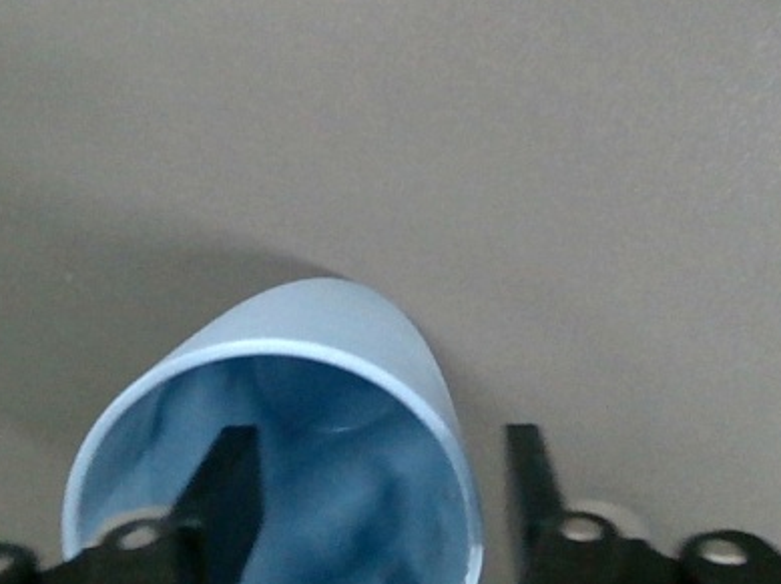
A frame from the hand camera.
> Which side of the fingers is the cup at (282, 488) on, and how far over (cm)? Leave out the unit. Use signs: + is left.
2.9
